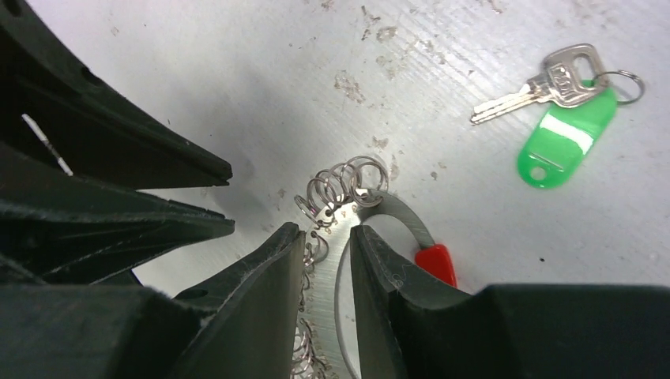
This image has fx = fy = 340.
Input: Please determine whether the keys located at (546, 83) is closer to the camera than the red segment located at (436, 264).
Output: Yes
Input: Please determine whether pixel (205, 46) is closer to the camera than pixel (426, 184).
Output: No
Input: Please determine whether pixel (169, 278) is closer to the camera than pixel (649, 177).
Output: No
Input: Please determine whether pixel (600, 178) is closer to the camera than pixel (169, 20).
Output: Yes
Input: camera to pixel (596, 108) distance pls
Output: The camera is 13.9 centimetres from pixel (596, 108).
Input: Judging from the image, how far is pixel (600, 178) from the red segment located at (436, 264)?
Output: 8.0 centimetres or so.
